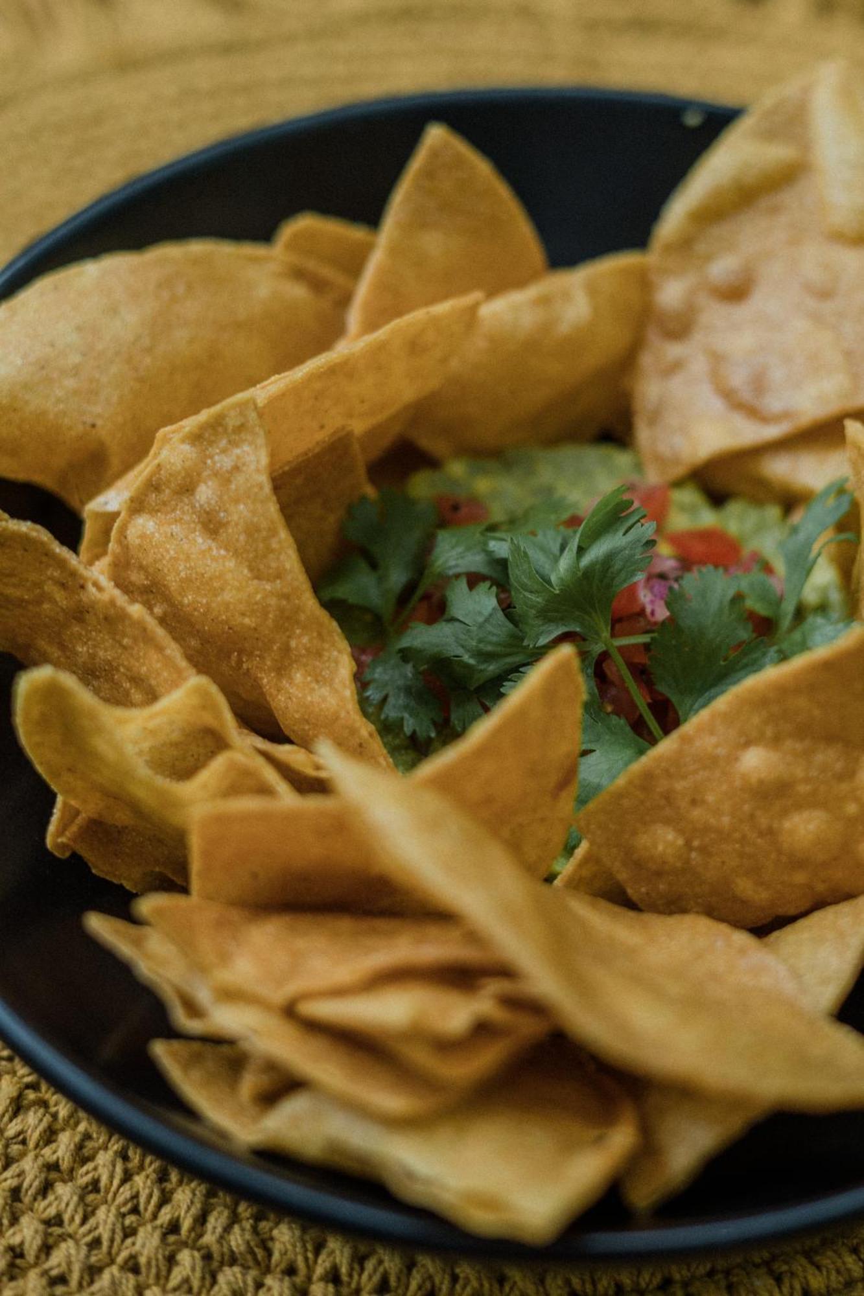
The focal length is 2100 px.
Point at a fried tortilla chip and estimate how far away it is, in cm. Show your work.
Position in the image: (450, 1152)
Opposite edges: (170, 1082), (625, 1160)
Apparent span = sqrt((625 - 170)^2 + (1160 - 1082)^2) = 462 px
True span: about 6.8 cm
Depth = focal length * true span / apparent span = 2100 * 6.8 / 462 = 30.9 cm
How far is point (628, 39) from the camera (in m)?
0.57
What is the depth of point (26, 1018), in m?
0.34
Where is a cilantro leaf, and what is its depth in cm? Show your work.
Position in the image: (579, 570)
Opposite edges: (522, 626), (642, 509)
Apparent span = sqrt((642 - 522)^2 + (626 - 509)^2) = 168 px
True span: about 3.1 cm
Depth = focal length * true span / apparent span = 2100 * 3.1 / 168 = 38.8 cm
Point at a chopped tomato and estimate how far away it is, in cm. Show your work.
Position in the image: (704, 545)
Opposite edges: (663, 538), (742, 553)
Apparent span = sqrt((742 - 663)^2 + (553 - 538)^2) = 80 px
True span: about 1.6 cm
Depth = focal length * true span / apparent span = 2100 * 1.6 / 80 = 42.0 cm
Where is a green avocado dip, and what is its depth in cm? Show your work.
Position in the image: (575, 583)
Opposite edges: (330, 606), (839, 579)
Apparent span = sqrt((839 - 330)^2 + (606 - 579)^2) = 510 px
True span: about 9.6 cm
Depth = focal length * true span / apparent span = 2100 * 9.6 / 510 = 39.5 cm
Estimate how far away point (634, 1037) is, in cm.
29.8
